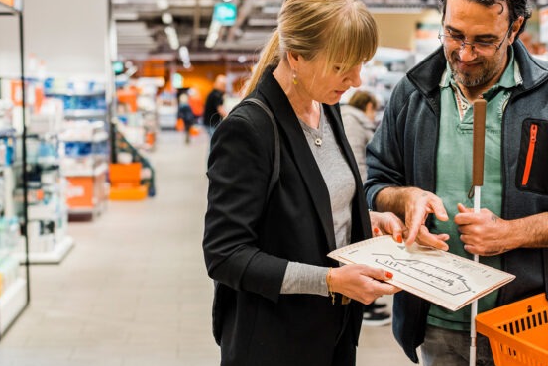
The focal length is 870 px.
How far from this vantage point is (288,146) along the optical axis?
79.3 inches

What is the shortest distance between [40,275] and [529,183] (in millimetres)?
7117

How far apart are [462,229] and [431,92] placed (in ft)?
1.40

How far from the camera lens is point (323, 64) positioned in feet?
6.46

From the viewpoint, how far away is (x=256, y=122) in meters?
1.97

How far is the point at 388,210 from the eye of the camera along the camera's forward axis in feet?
7.61

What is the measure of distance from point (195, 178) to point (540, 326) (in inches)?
650

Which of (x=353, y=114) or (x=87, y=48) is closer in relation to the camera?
(x=353, y=114)

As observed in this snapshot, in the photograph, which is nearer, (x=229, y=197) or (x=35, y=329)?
(x=229, y=197)

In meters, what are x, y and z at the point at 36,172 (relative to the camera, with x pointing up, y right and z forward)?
(0.12, -2.58, 9.36)

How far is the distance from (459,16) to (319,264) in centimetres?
69

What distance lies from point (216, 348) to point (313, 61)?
4.41 m

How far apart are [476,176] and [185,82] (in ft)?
163

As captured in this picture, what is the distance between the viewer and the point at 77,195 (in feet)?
39.7

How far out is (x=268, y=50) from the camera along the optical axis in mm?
2161

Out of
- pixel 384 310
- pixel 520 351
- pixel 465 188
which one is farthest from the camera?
pixel 384 310

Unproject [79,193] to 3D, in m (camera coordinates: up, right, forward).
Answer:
(-0.15, -2.72, 12.09)

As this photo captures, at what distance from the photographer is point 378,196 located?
92.9 inches

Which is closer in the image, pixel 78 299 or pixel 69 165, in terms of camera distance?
pixel 78 299

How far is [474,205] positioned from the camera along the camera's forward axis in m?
2.09

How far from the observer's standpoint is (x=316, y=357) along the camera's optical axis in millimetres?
2047

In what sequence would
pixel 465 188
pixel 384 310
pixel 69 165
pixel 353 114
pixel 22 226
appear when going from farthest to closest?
1. pixel 69 165
2. pixel 22 226
3. pixel 384 310
4. pixel 353 114
5. pixel 465 188

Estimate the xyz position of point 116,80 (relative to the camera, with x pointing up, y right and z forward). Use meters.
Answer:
(2.26, -3.49, 19.12)
